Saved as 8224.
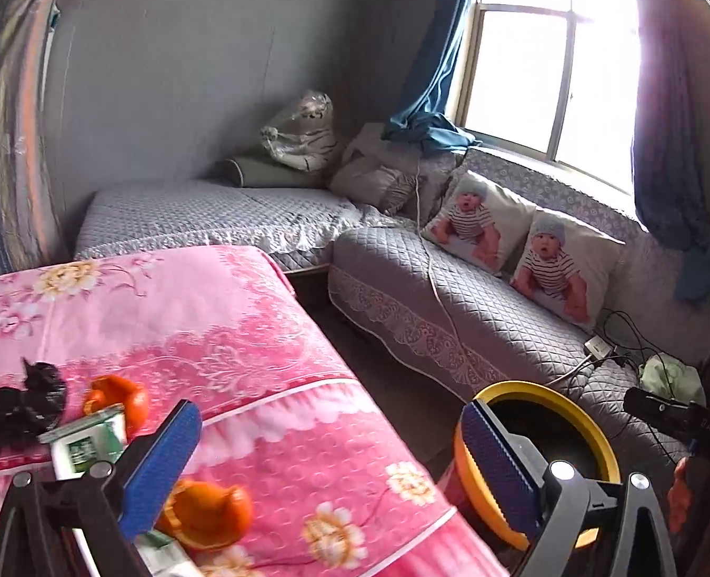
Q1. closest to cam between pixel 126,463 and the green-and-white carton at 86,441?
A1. Pixel 126,463.

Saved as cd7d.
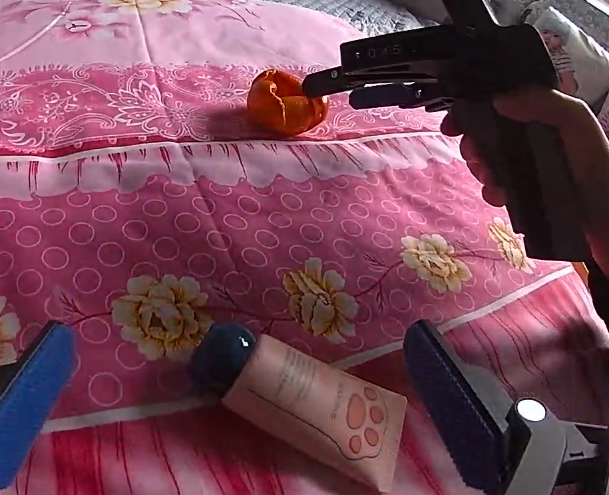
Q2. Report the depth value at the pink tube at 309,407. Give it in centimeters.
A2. About 15.3 cm.

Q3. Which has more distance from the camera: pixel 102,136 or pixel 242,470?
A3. Pixel 102,136.

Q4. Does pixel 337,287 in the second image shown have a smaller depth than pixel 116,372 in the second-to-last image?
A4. Yes.

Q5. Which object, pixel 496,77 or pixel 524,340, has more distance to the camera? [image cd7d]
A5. Pixel 524,340.

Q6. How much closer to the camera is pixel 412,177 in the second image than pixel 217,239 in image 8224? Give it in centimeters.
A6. 64.4 cm.

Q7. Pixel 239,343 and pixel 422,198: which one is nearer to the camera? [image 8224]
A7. Pixel 239,343.

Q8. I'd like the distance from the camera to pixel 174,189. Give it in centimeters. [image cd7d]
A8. About 23.9 cm.

